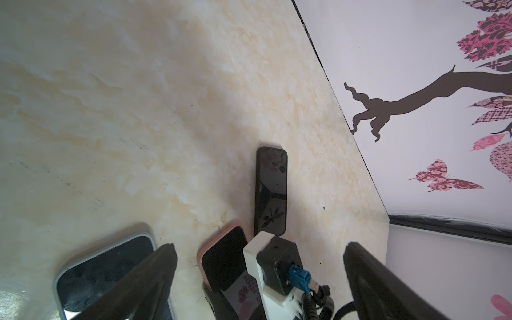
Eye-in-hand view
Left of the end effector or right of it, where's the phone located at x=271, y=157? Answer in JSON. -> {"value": "right"}
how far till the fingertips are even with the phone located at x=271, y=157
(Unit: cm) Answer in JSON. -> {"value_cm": 22.6}
